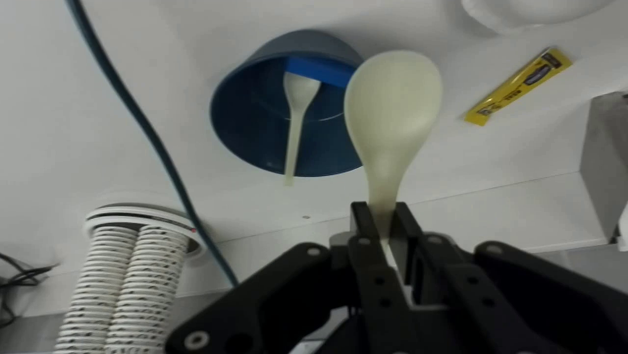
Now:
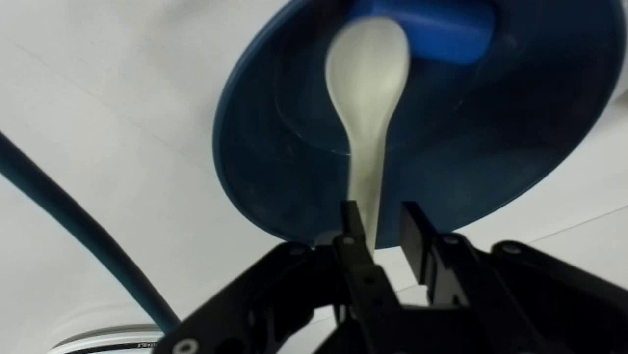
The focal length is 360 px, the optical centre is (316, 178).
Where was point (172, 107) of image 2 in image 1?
[186, 75]
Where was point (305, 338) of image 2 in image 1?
[262, 238]
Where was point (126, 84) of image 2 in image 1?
[163, 60]
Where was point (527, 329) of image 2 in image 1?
on the gripper
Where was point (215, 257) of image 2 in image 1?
[202, 164]
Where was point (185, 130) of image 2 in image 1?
[191, 87]
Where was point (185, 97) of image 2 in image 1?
[193, 71]
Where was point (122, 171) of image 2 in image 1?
[154, 102]
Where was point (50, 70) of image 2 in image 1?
[127, 48]
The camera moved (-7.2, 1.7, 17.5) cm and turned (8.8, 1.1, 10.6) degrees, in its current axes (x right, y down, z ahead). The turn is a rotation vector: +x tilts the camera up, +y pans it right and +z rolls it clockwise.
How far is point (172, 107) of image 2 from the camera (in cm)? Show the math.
Same point in image 1: (186, 75)
Lens distortion: small
Corrected for the turn = (186, 75) rotated by (-8.8, -1.1, -10.6) degrees = (170, 157)
Shift in y = 157 - 107 = 50 px
Pixels from centre = 157 - 178 = -21 px
Depth = (focal length · move down - pixels from centre · move ahead) / shift = (360 · 1.7 - (-21) · 17.5) / 50 = (612 - (-367.5)) / 50 = 979.5 / 50 = 19.6 cm
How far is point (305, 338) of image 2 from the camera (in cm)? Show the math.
Same point in image 1: (262, 238)
Lens distortion: small
Corrected for the turn = (262, 238) rotated by (-8.8, -1.1, -10.6) degrees = (270, 307)
Shift in x = 270 - 305 = -35 px
Pixels from centre = 270 - 316 = -46 px
Depth = (focal length · move right - pixels from centre · move ahead) / shift = (360 · (-7.2) - (-46) · 17.5) / (-35) = (-2592 - (-805)) / (-35) = -1787 / (-35) = 51.1 cm
